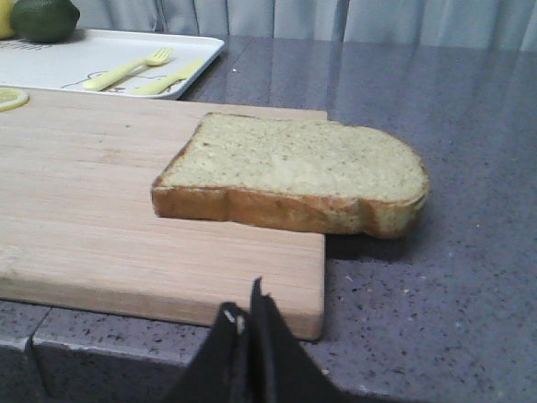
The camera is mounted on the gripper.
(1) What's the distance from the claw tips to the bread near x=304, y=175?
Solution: 14.4 cm
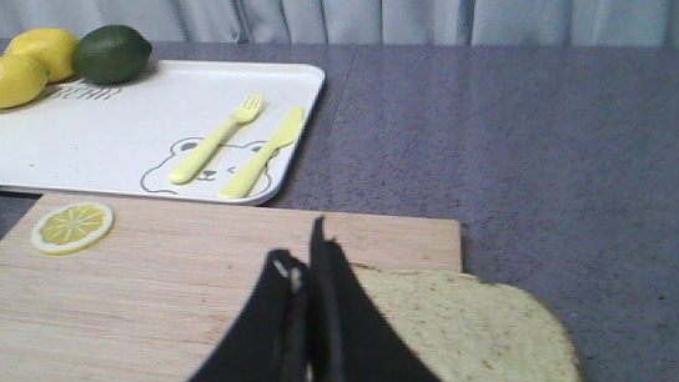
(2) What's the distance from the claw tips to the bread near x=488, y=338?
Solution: 24.7 cm
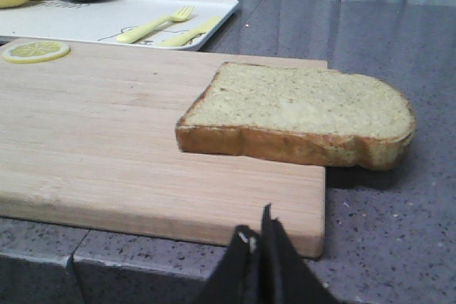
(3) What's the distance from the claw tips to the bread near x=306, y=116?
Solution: 14.4 cm
